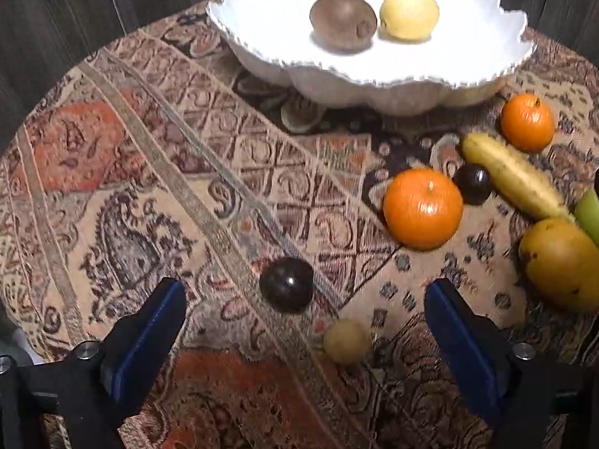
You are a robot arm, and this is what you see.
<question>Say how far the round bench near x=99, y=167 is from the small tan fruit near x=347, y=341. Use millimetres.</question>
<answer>217 mm.</answer>
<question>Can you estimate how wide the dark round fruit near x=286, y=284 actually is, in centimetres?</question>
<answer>2.8 cm.</answer>
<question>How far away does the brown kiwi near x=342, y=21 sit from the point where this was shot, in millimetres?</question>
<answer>261 mm.</answer>
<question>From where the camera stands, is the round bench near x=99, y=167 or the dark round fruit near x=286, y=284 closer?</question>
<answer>The dark round fruit.</answer>
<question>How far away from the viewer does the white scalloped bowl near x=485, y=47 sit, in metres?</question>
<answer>0.273 m.</answer>
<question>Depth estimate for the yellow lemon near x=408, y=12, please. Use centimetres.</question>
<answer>27.3 cm.</answer>
